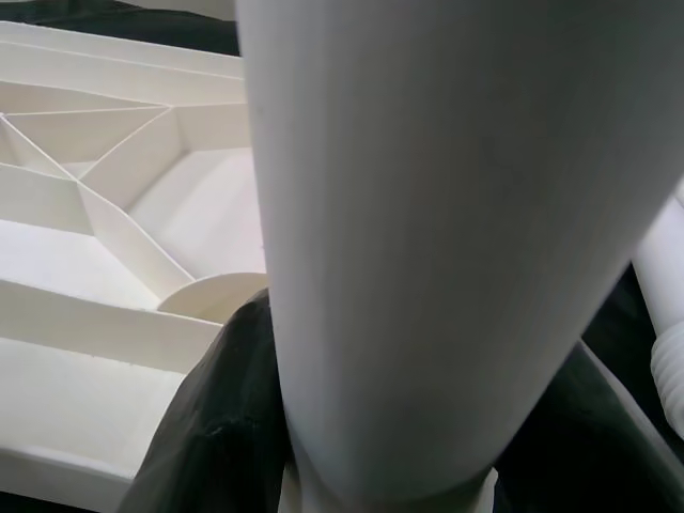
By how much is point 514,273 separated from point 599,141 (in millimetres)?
16

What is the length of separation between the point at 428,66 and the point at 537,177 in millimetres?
15

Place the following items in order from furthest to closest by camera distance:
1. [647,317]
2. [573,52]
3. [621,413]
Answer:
[647,317]
[621,413]
[573,52]

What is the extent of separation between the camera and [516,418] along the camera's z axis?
0.06 metres

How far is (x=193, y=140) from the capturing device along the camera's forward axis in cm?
29.4

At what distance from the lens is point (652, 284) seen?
22.0cm

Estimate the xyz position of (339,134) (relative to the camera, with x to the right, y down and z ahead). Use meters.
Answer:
(0.000, -0.011, 0.042)

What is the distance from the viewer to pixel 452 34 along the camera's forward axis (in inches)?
1.42

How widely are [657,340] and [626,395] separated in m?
0.17

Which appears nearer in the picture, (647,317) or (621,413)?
(621,413)

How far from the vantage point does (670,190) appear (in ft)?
0.16

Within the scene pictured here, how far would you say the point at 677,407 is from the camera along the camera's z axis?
0.543ft

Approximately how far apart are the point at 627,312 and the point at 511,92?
0.23 meters

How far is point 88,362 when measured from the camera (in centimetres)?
15.7

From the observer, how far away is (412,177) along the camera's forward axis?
0.140 ft

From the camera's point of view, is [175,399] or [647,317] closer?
[175,399]

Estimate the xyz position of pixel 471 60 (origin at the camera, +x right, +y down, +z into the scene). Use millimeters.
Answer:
(11, -16, 37)

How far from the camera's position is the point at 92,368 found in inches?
6.12

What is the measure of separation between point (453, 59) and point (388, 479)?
0.170 feet

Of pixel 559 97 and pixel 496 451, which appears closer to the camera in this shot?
pixel 559 97

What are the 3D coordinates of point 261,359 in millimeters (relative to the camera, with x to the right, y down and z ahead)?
(-12, 16, 63)

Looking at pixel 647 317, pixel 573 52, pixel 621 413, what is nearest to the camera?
pixel 573 52
